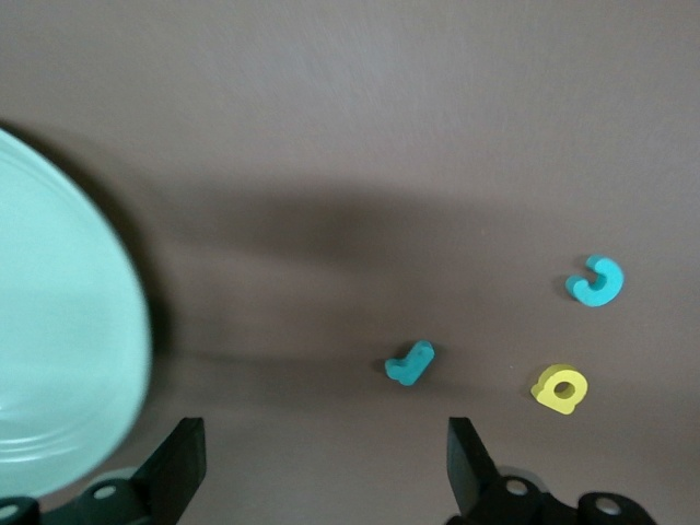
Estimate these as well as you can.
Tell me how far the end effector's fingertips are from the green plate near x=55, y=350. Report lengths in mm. 146
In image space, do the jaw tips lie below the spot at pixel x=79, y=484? no
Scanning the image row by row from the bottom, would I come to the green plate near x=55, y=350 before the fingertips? no
